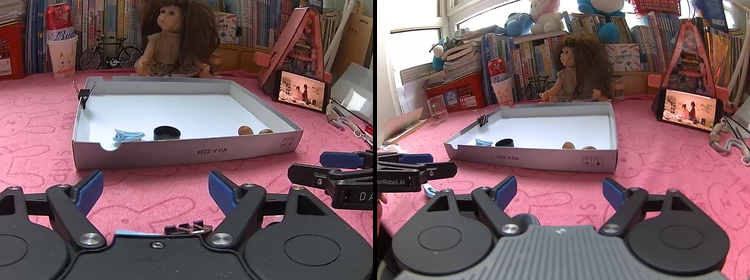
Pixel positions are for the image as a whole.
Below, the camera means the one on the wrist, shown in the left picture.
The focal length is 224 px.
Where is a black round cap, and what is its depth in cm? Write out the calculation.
Pixel: (167, 132)
Edge pixels: (154, 133), (180, 132)
Apparent size = √((180 − 154)² + (133 − 132)²) = 26 px
True size ≈ 3.4 cm
Distance from the camera = focal length × true size ÷ apparent size = 224 × 3.4 ÷ 26 = 29.3 cm
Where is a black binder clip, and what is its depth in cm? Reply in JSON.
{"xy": [84, 94], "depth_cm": 31.7}
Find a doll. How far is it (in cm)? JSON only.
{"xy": [176, 36], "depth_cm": 51.4}
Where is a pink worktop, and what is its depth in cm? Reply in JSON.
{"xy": [8, 140], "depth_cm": 25.2}
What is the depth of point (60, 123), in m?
0.31
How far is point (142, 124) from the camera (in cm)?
32.4
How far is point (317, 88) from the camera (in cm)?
45.2
